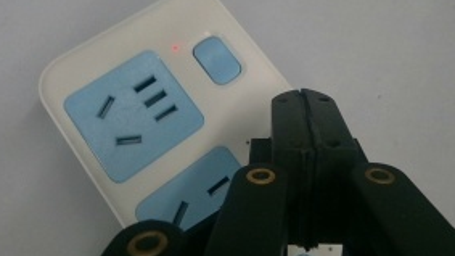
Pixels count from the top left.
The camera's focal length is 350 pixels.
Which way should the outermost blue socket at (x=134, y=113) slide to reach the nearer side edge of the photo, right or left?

Left

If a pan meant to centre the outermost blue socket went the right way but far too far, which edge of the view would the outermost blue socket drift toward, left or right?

Right

